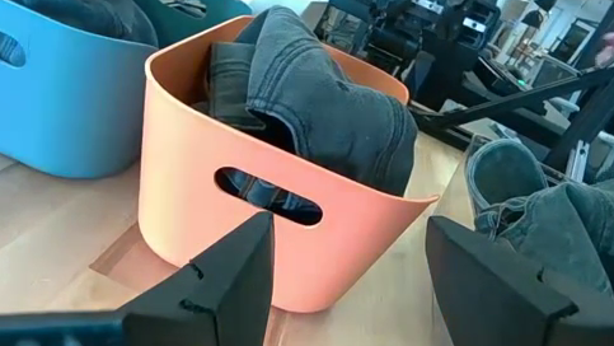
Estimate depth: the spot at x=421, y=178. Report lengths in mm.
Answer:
approx. 476 mm
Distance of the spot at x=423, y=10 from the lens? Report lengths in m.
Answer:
approx. 0.637 m
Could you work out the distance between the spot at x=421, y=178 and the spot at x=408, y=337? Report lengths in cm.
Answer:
approx. 23.0 cm
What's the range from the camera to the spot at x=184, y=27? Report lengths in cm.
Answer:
approx. 47.1 cm
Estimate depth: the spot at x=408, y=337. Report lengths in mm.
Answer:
approx. 281 mm
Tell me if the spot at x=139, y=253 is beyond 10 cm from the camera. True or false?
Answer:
true
